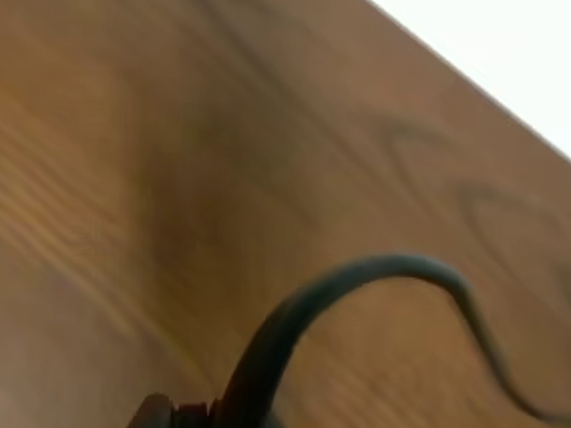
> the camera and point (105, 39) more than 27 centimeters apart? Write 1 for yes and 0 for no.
1
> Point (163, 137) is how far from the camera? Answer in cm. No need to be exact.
46 centimeters
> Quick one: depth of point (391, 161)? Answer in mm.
536 millimeters
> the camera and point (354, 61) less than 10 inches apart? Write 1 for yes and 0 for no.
0
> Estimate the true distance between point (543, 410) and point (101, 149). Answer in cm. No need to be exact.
39 centimeters
